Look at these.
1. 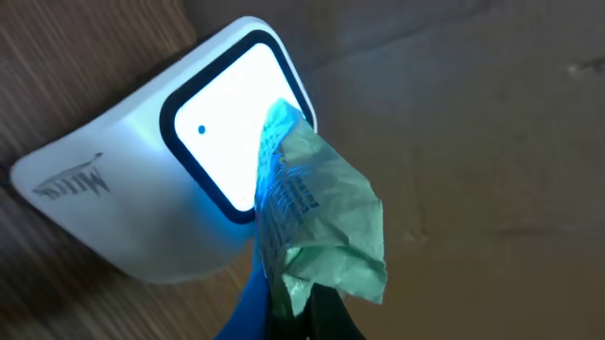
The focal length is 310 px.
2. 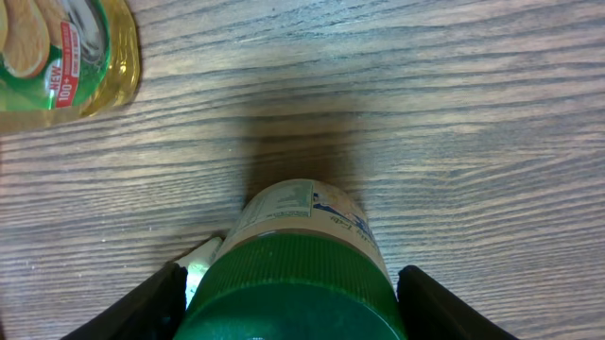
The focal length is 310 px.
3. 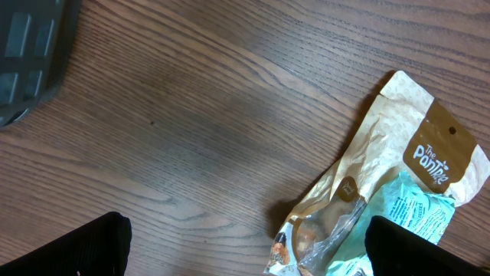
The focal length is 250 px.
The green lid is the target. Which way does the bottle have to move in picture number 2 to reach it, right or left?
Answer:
Right.
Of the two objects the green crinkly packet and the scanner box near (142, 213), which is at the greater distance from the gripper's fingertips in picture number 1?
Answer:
The scanner box.
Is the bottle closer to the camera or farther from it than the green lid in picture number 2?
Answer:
Farther.
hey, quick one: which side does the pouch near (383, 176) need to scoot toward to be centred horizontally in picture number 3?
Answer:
Left.
